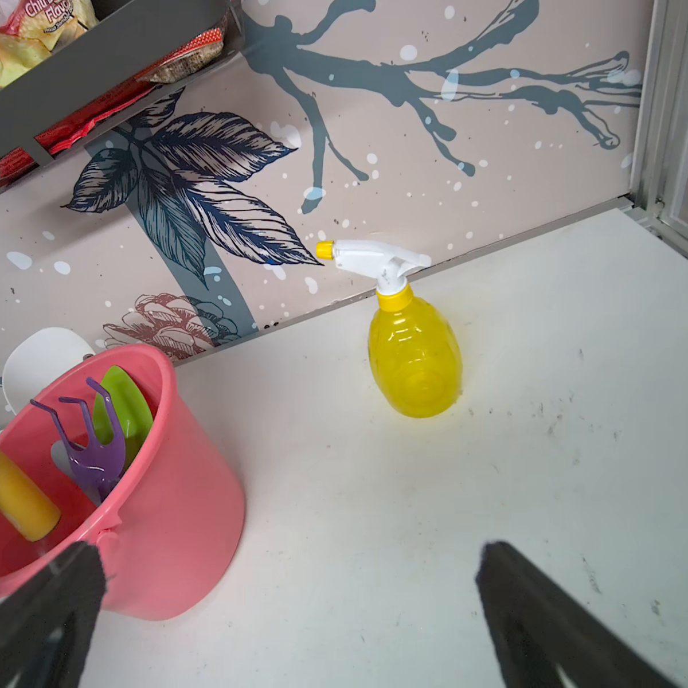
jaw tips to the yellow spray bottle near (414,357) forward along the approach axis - 24.9cm
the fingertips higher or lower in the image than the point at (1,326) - lower
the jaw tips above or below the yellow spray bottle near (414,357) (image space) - below
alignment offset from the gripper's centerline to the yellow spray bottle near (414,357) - right 11.0cm, down 8.4cm
